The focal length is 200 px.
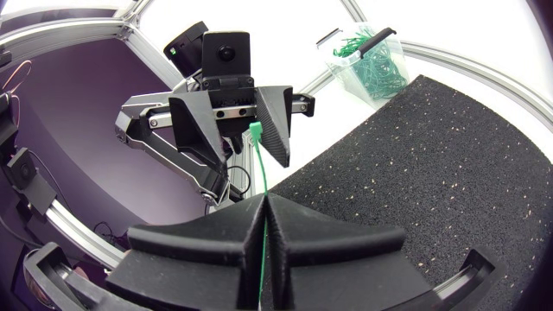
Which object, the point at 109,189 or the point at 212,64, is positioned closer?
the point at 212,64

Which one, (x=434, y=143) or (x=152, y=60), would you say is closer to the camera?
(x=434, y=143)

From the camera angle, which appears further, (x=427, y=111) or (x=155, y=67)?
(x=155, y=67)

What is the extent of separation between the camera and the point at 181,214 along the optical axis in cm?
147.4

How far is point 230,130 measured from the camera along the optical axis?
0.578ft

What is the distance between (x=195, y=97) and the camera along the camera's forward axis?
5.35 inches

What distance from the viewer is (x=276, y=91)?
15.3 cm

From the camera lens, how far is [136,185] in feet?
4.144

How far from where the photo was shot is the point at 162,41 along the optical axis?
62.7 cm

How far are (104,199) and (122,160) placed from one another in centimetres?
39.0

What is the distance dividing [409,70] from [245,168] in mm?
622

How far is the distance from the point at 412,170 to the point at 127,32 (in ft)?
3.231

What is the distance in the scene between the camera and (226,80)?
0.537ft

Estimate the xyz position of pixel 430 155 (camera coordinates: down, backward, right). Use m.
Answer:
(0.017, -0.261, 0.288)

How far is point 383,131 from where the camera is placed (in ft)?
1.247

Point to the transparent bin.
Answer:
(367, 56)

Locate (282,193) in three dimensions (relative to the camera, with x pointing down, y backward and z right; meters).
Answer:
(0.119, -0.484, 0.034)

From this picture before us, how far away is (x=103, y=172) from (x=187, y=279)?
158.1 cm
